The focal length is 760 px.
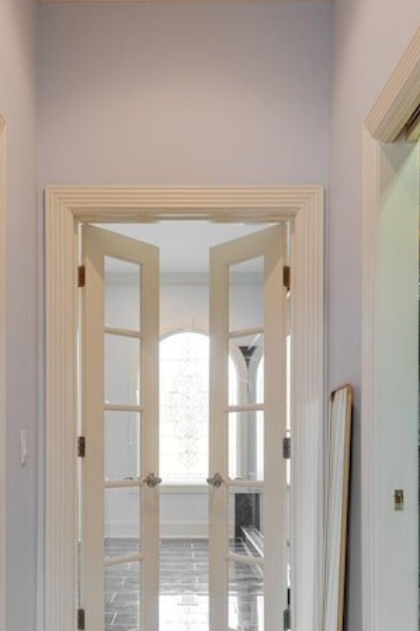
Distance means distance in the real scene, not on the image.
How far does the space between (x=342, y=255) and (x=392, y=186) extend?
19.8 inches

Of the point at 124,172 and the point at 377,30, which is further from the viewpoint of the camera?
the point at 124,172

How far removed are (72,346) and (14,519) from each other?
84cm

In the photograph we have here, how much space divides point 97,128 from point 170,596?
341 centimetres

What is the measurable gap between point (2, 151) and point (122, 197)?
0.69m

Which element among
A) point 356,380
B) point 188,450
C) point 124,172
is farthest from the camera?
point 188,450

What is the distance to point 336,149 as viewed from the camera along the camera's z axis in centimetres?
320

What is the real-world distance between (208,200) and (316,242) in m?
0.48

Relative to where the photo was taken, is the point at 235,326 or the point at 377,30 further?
the point at 235,326

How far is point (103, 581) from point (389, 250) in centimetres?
187

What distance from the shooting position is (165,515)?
26.9ft

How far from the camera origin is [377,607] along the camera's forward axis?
7.68 feet

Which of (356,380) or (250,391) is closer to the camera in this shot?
(356,380)

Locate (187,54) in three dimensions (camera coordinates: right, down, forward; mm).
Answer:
(-99, -1066, 3373)

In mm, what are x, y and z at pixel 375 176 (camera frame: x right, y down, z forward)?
(538, -439, 2601)

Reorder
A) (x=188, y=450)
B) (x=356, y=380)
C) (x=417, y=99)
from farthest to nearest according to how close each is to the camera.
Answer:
1. (x=188, y=450)
2. (x=356, y=380)
3. (x=417, y=99)

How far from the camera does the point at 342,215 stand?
3066mm

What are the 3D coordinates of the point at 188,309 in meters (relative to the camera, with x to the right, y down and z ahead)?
(-0.24, -0.03, 8.43)

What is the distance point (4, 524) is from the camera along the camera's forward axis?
2437 millimetres

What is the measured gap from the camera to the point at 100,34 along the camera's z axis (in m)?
3.37

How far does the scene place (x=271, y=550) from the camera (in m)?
3.21

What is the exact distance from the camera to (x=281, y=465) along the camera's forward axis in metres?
3.24

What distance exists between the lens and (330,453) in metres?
2.94
